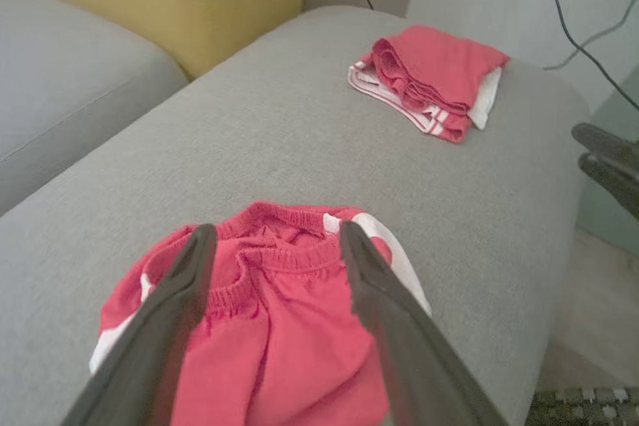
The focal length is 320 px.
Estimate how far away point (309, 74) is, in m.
0.449
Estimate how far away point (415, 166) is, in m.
0.349
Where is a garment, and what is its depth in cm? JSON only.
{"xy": [428, 71], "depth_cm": 39.6}
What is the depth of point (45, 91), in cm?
48.4
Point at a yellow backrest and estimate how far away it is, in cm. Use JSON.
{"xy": [199, 2], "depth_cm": 53.6}
